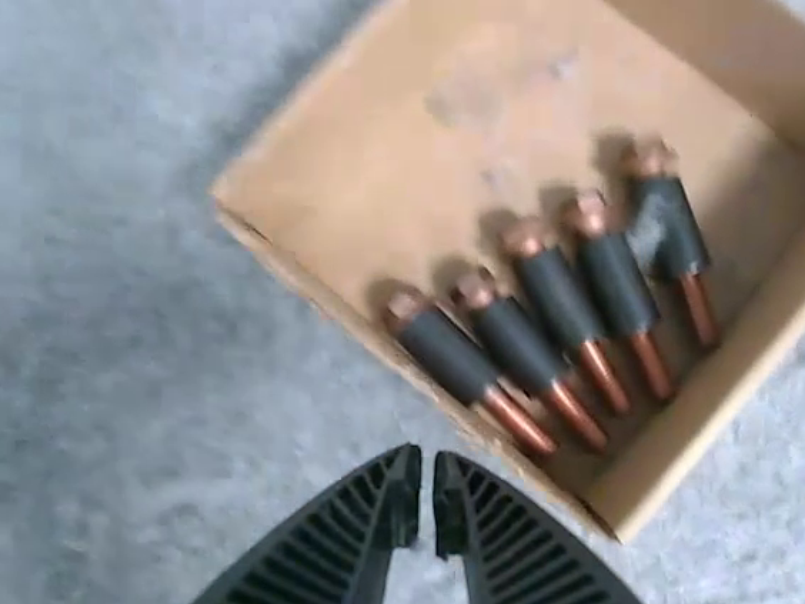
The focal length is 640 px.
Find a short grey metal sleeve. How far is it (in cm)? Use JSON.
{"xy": [621, 293], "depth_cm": 22.1}
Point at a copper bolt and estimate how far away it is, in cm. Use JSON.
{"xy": [657, 374], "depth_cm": 22.3}
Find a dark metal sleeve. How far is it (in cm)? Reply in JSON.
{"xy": [517, 346], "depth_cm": 21.7}
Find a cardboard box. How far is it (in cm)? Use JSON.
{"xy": [457, 113], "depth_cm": 24.3}
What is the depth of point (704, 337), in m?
0.227
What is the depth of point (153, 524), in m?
0.226
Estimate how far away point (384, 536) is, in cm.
10.7
